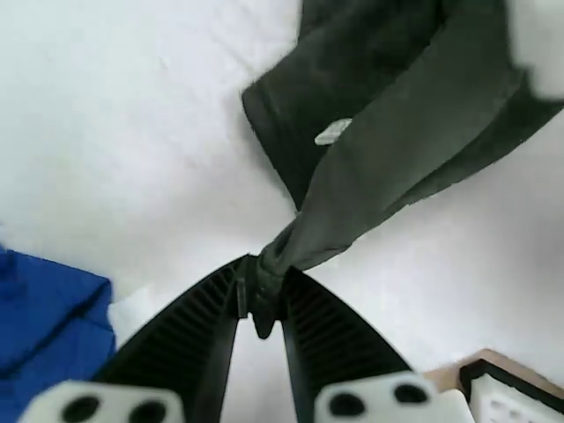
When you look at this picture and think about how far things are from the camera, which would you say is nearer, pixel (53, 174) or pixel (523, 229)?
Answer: Pixel (523, 229) is closest.
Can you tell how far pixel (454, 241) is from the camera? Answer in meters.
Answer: About 0.207 meters from the camera.
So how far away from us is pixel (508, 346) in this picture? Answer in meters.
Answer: Approximately 0.213 meters.
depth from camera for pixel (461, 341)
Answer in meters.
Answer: Estimated at 0.216 meters.
